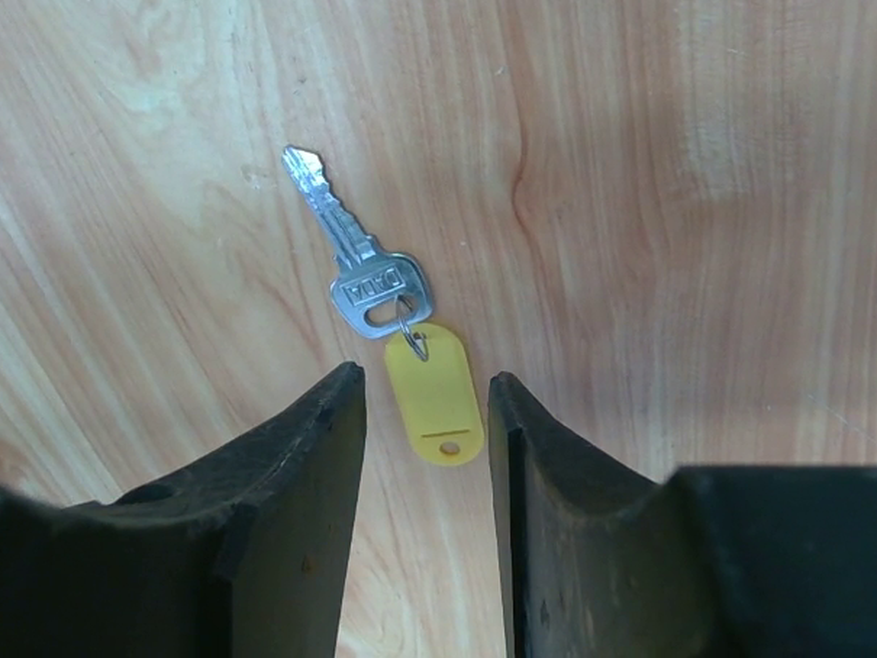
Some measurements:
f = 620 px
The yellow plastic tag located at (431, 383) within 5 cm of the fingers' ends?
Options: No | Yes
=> Yes
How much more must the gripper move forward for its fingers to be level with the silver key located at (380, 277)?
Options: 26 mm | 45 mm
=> 26 mm
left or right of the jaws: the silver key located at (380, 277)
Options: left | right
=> left
